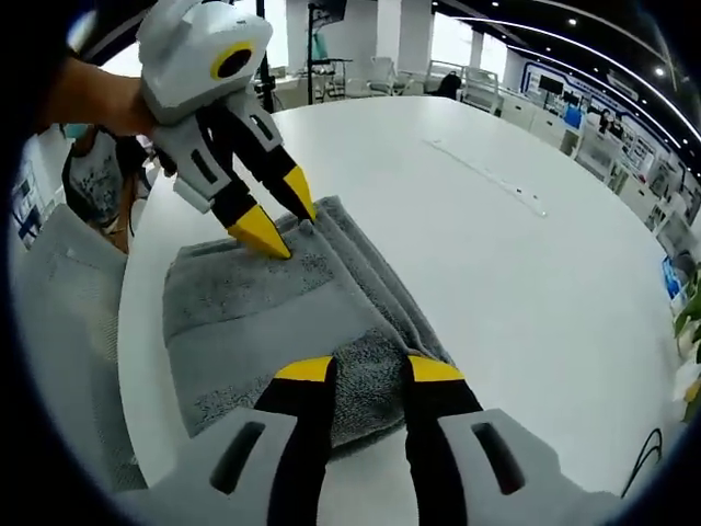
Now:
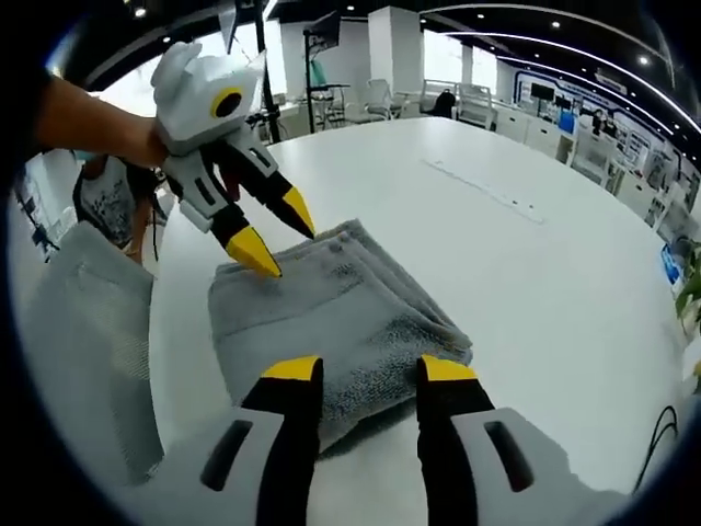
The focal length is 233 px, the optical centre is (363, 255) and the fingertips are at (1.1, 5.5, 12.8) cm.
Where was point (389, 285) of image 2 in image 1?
[362, 283]
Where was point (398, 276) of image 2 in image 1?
[375, 270]
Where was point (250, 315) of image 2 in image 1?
[207, 309]
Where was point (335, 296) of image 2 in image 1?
[301, 291]
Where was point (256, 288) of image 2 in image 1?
[219, 277]
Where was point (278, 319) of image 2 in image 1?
[238, 316]
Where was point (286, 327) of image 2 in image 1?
[247, 325]
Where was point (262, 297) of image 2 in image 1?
[223, 288]
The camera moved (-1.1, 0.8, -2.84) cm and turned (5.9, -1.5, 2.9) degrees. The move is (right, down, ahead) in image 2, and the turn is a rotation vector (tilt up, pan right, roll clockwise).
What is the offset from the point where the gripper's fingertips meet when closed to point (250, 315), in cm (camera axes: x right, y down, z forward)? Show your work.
In image 1: (207, 309)
Lens distortion: too large to triangulate
Depth ≈ 18.6 cm
Right of the camera ≈ -10.1 cm
Down from the camera ≈ 5.3 cm
From the fingertips = (right, down, depth) − fingertips = (-10.1, 5.3, 18.6) − (1.1, 5.5, 12.8) = (-11.2, -0.2, 5.8) cm
Would the fingertips close on that exact spot? no
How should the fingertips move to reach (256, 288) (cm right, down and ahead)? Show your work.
In image 1: (219, 277)
Lens distortion: too large to triangulate
Depth ≈ 20.9 cm
Right of the camera ≈ -10.4 cm
Down from the camera ≈ 3.3 cm
From the fingertips = (right, down, depth) − fingertips = (-10.4, 3.3, 20.9) − (1.1, 5.5, 12.8) = (-11.5, -2.2, 8.1) cm
Would the fingertips close on that exact spot? no
